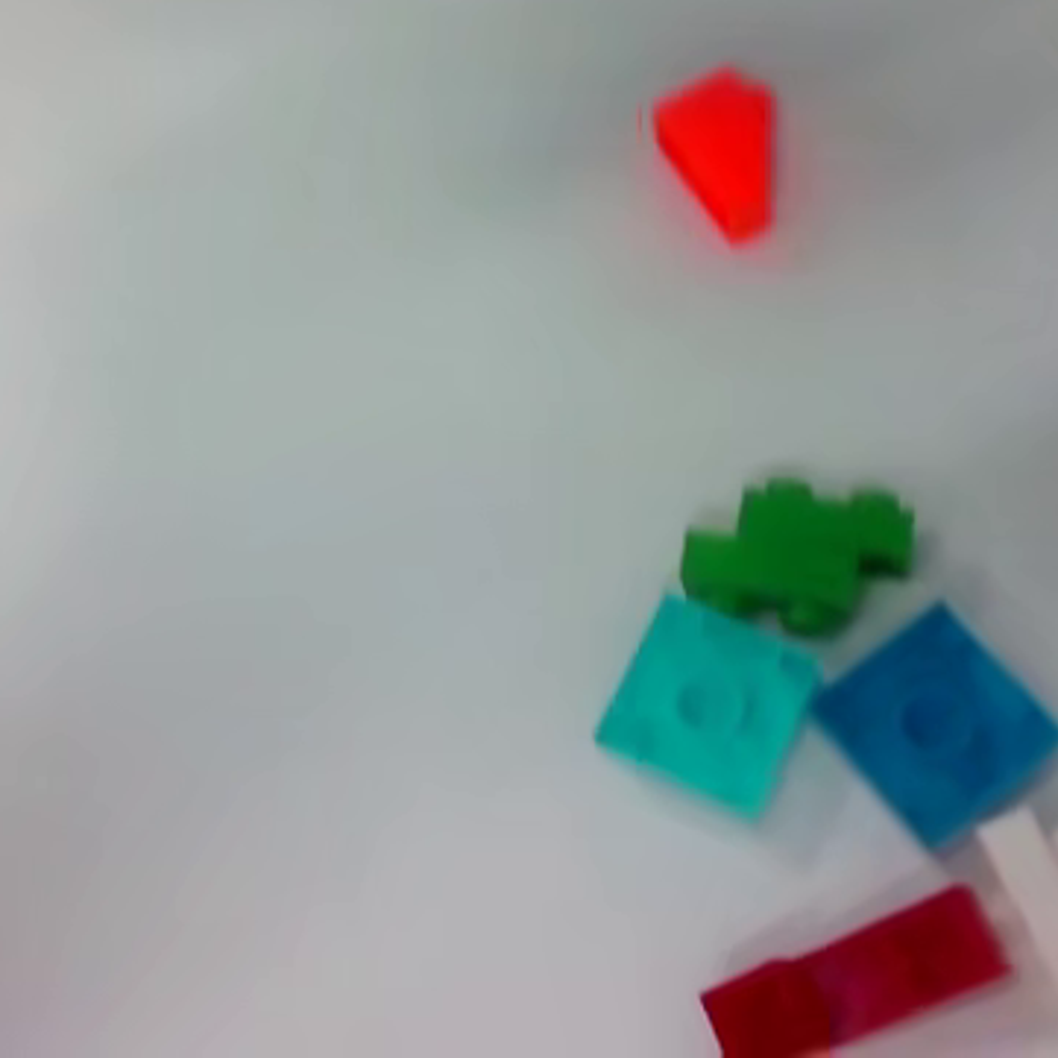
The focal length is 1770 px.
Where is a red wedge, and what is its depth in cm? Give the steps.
Pixel: (719, 150)
Endpoints: (713, 71), (713, 227)
Apparent size = 227 − 71 = 156 px
True size ≈ 3.2 cm
Distance from the camera = focal length × true size ÷ apparent size = 1770 × 3.2 ÷ 156 = 36.3 cm
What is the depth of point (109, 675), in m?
0.36
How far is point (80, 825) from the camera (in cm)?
34.5
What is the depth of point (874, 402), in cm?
35.0
